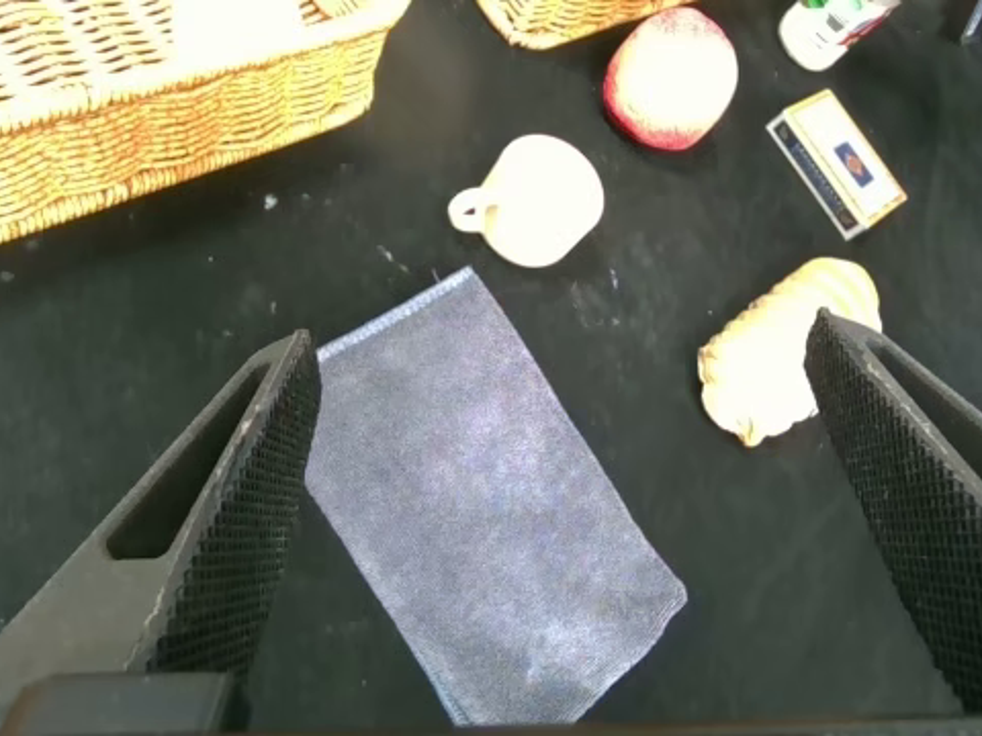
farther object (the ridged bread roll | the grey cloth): The ridged bread roll
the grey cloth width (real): 4.4 inches
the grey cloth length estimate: 7.0 inches
